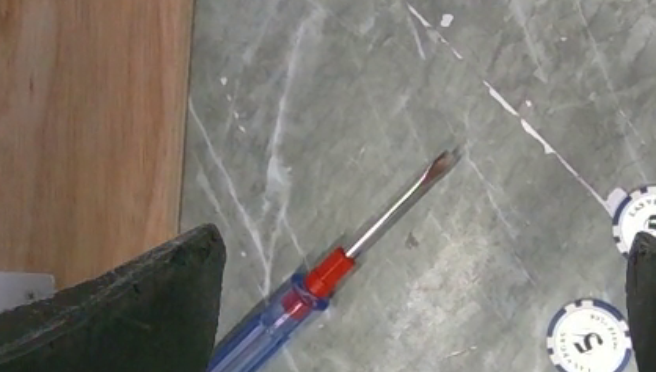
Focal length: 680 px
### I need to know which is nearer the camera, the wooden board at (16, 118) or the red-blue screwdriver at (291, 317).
The red-blue screwdriver

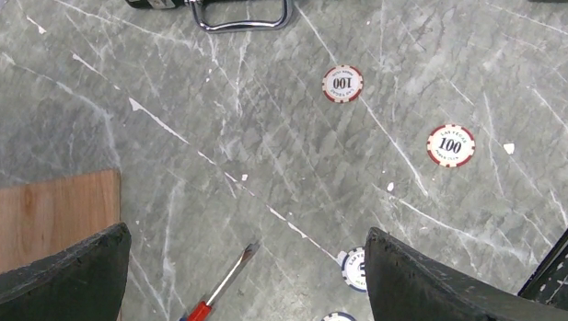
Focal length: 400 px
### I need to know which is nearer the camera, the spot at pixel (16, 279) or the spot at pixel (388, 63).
The spot at pixel (16, 279)

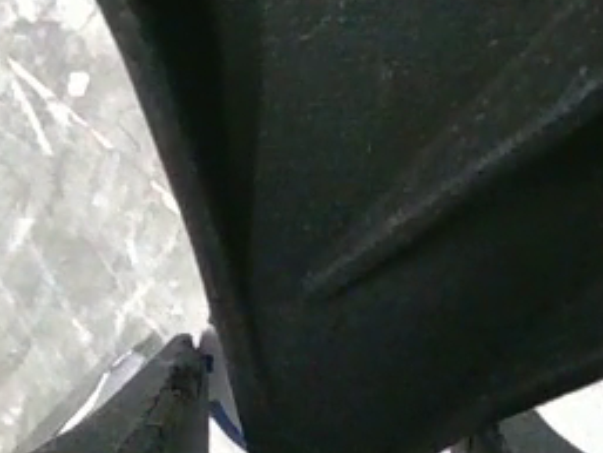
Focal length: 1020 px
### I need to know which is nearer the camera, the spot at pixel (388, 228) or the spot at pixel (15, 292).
The spot at pixel (388, 228)

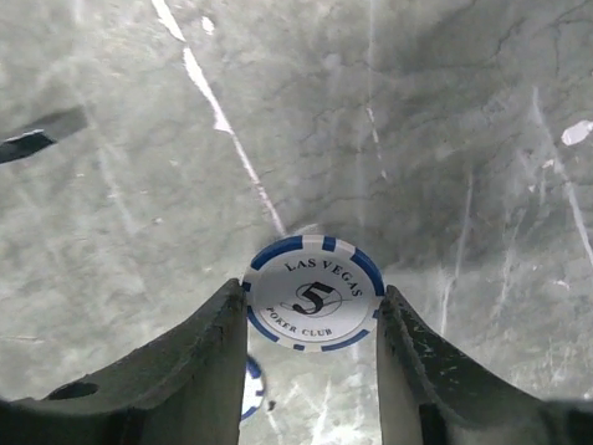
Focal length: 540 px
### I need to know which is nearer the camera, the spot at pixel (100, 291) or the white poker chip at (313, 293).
The white poker chip at (313, 293)

